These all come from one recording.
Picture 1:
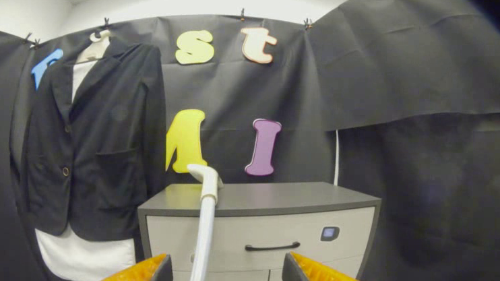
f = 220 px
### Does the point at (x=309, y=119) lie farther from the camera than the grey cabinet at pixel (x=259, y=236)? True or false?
True.

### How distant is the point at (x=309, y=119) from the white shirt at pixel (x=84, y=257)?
0.983 m.

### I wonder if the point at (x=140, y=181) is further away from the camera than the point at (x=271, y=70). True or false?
False.

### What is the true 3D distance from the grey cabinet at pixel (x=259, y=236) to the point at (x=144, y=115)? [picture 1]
0.401 m.

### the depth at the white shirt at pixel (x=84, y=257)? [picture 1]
0.325 m.

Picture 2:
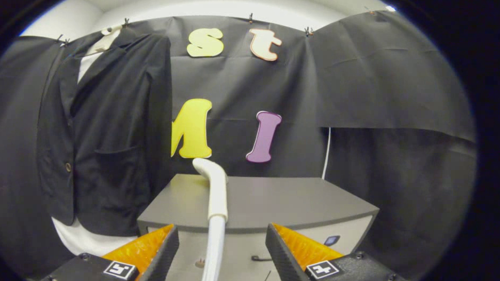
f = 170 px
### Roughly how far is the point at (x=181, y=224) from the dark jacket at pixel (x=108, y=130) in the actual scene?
0.256 m.

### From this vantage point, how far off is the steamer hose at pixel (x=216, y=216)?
0.201 m.

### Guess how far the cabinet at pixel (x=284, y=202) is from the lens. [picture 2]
0.331 m.

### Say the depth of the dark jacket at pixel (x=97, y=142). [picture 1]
0.391 m.

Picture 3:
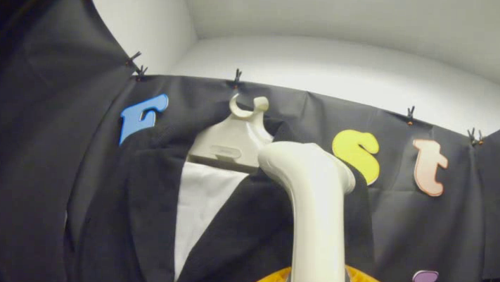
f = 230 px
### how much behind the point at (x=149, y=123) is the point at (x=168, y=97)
0.119 m.

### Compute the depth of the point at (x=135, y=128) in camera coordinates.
0.668 m.

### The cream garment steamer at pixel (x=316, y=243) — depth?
0.099 m.

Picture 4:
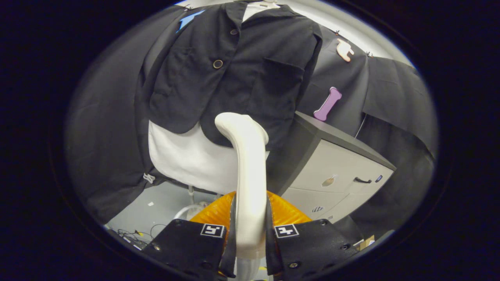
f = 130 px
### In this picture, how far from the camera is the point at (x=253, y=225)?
0.080 m.

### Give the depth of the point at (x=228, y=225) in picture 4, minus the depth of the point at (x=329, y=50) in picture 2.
-0.574 m.

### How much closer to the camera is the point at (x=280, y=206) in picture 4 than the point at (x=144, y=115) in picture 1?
0.379 m.

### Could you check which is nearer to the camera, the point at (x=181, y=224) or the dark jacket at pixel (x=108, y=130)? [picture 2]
The point at (x=181, y=224).

